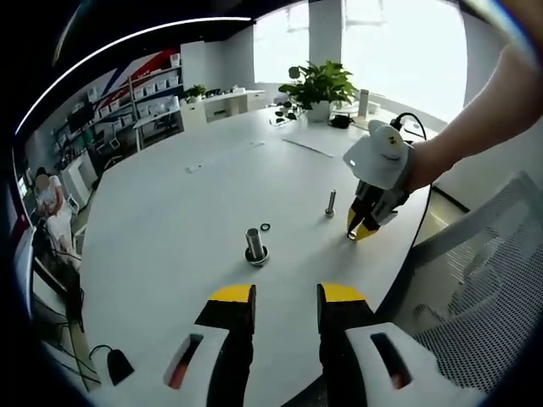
1. Of the surface at (165,282) and the surface at (407,236), which lies nearer to the camera?
(a) the surface at (407,236)
(b) the surface at (165,282)
(b) the surface at (165,282)
2. What's the 3D distance the surface at (165,282) to the surface at (407,236)?
(a) 0.220 m
(b) 0.468 m
(b) 0.468 m
3. Range to the surface at (331,87)?
(a) 0.749 m
(b) 1.094 m
(c) 1.599 m
(d) 0.512 m
(a) 0.749 m
4. I'm trying to tell which is farther from the camera, the surface at (398,185) or the surface at (365,236).
(a) the surface at (365,236)
(b) the surface at (398,185)
(a) the surface at (365,236)
5. What's the depth to the surface at (247,236)?
(a) 0.122 m
(b) 0.238 m
(b) 0.238 m
